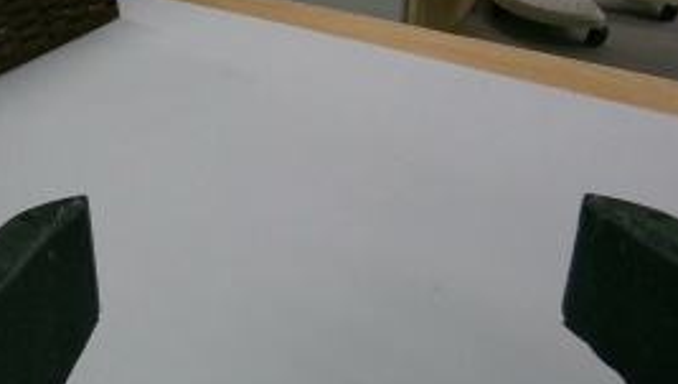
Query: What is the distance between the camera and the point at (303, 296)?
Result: I'd say 0.265 meters.
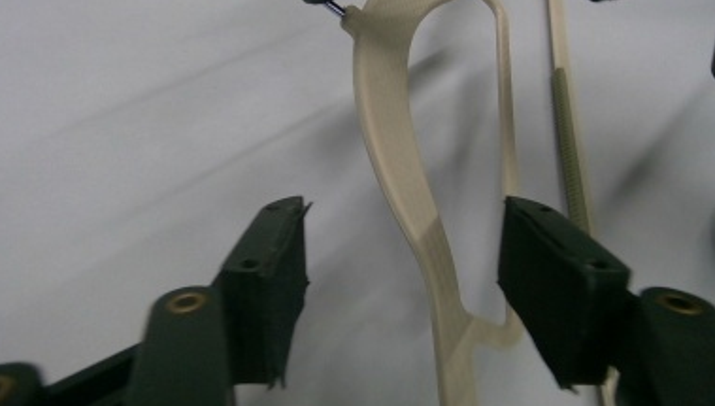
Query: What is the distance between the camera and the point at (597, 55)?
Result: I'd say 0.228 meters.
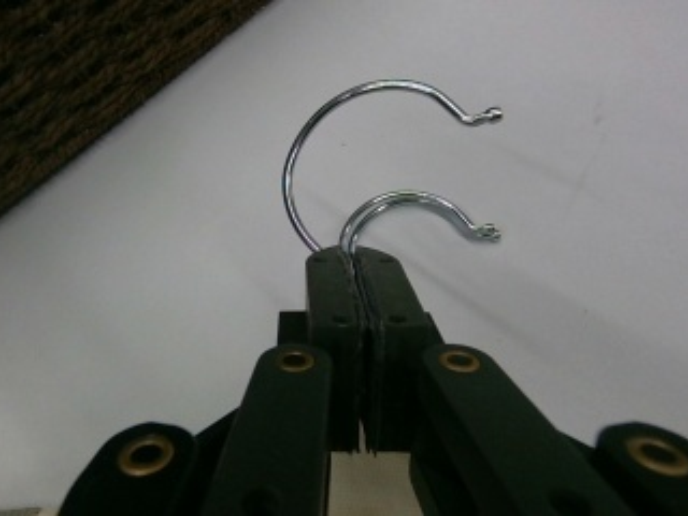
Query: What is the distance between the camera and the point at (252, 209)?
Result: I'd say 0.184 meters.
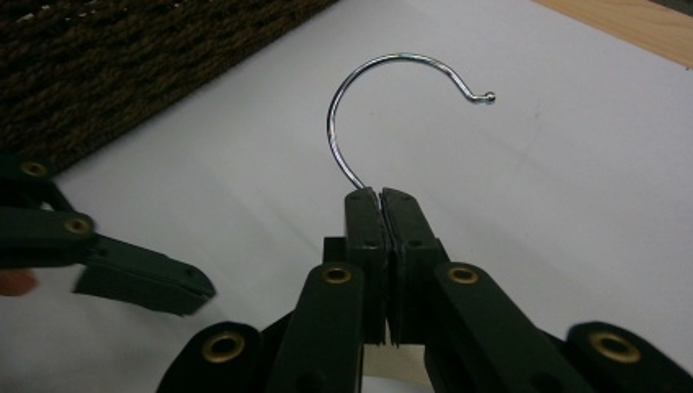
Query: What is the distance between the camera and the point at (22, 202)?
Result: I'd say 0.109 meters.
